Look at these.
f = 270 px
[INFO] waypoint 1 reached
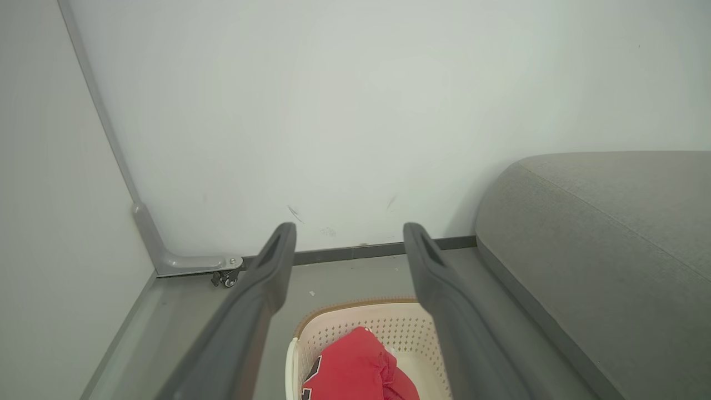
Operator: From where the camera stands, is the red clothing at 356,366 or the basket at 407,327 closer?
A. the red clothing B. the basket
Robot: A. the red clothing
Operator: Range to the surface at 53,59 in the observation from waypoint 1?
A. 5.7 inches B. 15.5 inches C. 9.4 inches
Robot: B. 15.5 inches
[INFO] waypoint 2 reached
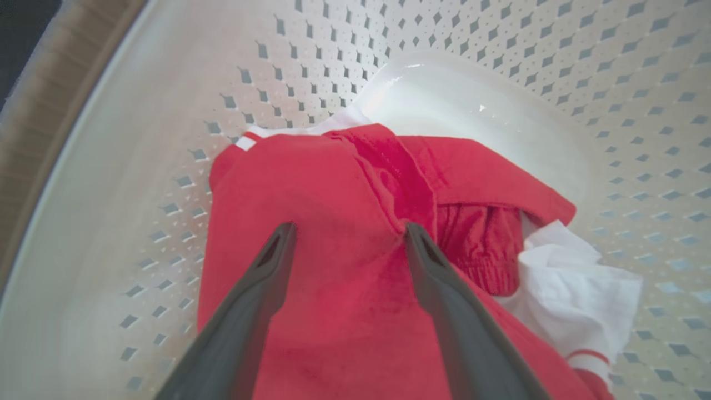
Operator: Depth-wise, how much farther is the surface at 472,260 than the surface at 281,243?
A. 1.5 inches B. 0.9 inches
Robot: A. 1.5 inches
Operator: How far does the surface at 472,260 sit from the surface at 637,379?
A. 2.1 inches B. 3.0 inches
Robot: B. 3.0 inches
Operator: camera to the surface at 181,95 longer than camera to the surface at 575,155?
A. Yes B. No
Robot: B. No
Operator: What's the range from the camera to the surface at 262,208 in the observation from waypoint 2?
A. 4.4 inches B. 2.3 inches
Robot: A. 4.4 inches
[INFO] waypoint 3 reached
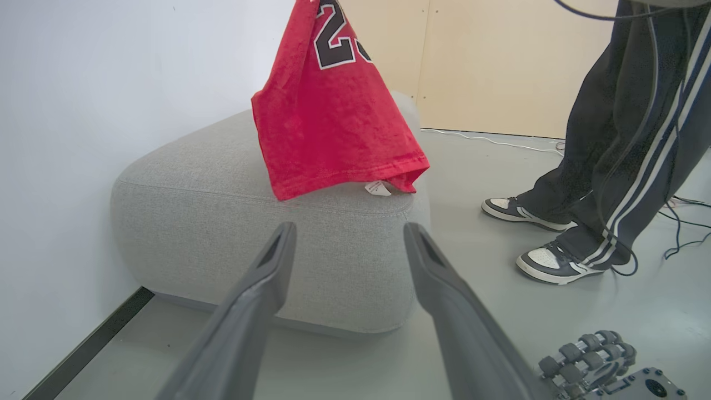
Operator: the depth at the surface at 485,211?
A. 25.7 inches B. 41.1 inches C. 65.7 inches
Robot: B. 41.1 inches
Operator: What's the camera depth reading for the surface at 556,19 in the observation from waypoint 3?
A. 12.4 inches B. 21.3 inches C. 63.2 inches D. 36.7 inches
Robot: C. 63.2 inches
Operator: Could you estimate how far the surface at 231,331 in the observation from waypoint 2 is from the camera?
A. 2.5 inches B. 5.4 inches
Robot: A. 2.5 inches
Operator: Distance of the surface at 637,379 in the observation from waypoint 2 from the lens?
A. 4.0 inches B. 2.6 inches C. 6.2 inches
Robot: A. 4.0 inches
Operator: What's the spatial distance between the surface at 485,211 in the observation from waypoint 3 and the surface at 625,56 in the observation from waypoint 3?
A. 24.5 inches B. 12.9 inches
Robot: A. 24.5 inches
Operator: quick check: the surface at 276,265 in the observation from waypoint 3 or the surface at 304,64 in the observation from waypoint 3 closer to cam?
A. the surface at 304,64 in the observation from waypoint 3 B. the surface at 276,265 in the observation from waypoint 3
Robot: B. the surface at 276,265 in the observation from waypoint 3
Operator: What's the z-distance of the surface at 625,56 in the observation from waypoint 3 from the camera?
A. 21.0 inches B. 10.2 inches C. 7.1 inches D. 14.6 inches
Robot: A. 21.0 inches
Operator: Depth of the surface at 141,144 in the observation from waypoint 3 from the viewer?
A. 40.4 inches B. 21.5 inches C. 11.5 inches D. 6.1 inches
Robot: B. 21.5 inches
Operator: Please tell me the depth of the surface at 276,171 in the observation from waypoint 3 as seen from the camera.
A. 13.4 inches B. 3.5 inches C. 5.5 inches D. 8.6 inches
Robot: A. 13.4 inches
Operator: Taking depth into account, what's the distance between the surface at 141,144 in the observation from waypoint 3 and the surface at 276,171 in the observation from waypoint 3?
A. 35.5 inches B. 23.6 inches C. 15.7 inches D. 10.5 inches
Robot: C. 15.7 inches
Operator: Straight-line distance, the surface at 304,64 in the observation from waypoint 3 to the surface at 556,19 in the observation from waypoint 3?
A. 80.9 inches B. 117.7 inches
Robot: A. 80.9 inches
